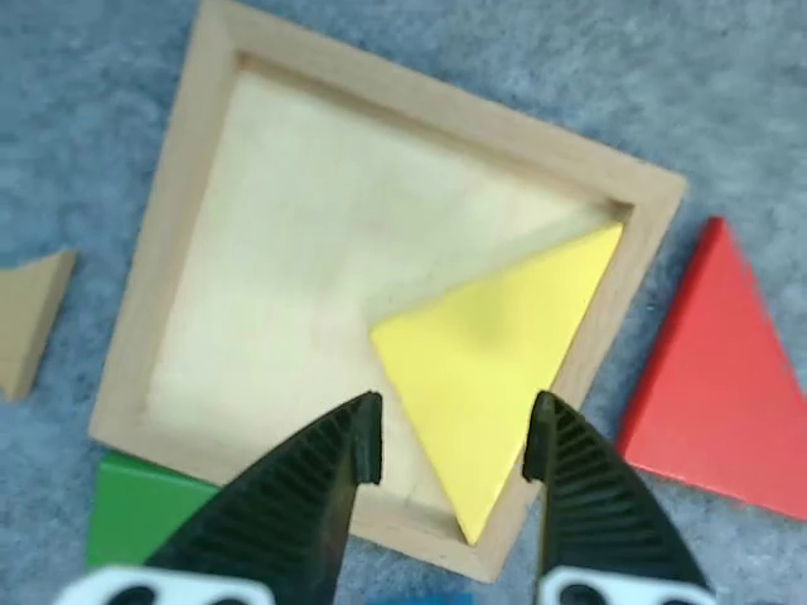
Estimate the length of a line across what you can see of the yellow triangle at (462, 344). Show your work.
True size ~ 4.2 cm
Endpoints: (399, 315), (549, 385)
Size in pixels = sqrt((549 - 399)**2 + (385 - 315)**2) = 166 px
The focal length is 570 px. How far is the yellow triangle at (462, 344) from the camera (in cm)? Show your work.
Distance = focal length * true size / size in pixels = 570 * 4.2 / 166 = 14.4 cm
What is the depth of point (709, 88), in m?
0.137
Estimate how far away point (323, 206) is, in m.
0.146
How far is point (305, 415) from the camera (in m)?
0.159
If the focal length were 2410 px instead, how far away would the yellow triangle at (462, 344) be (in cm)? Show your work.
Distance = focal length * true size / size in pixels = 2410 * 4.2 / 166 = 61.0 cm
